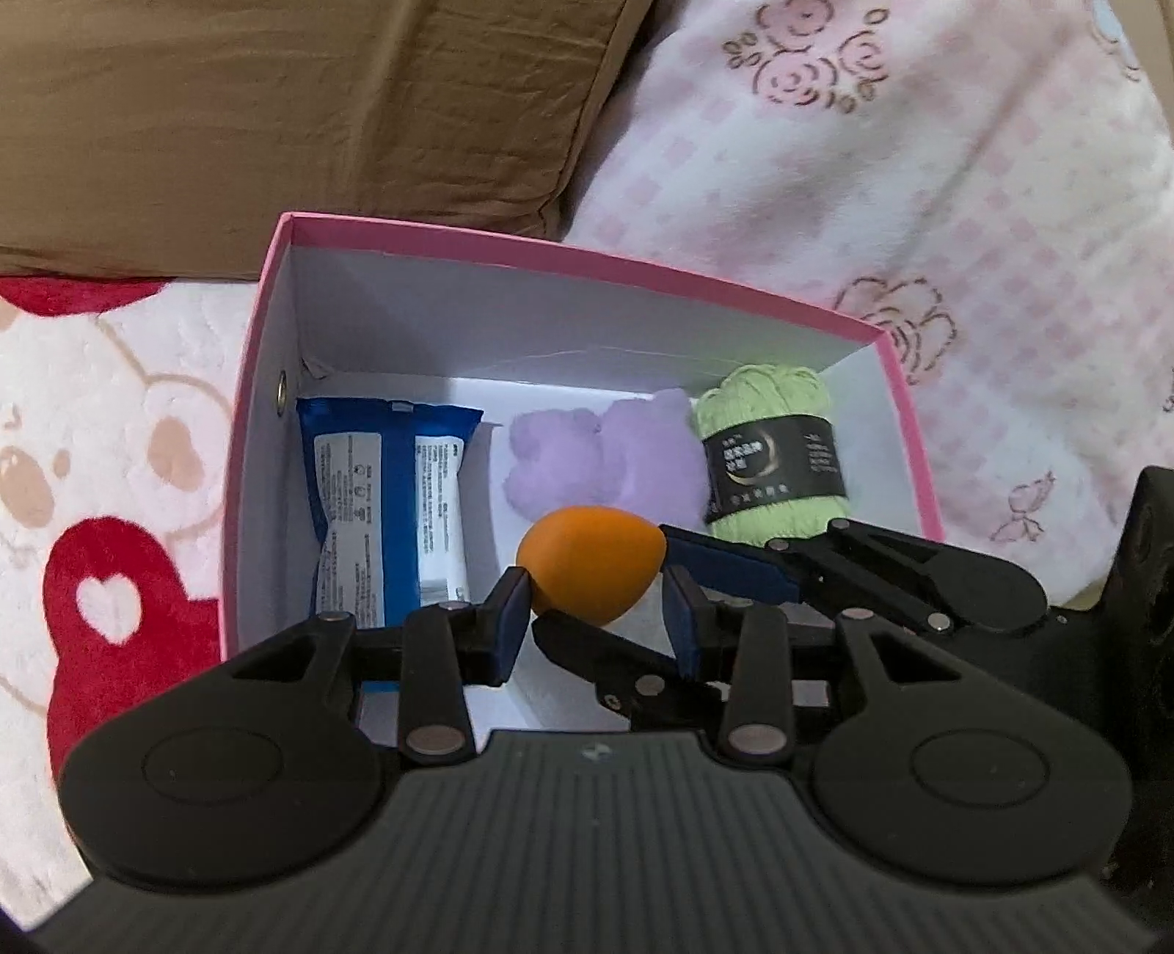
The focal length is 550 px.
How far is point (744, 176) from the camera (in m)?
0.219
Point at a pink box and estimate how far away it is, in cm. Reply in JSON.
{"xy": [507, 326], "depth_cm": 22.0}
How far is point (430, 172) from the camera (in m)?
0.199
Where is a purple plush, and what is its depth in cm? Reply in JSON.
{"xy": [637, 459], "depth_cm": 24.9}
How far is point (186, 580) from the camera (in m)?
0.179
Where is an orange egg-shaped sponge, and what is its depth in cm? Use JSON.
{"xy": [593, 561], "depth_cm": 15.0}
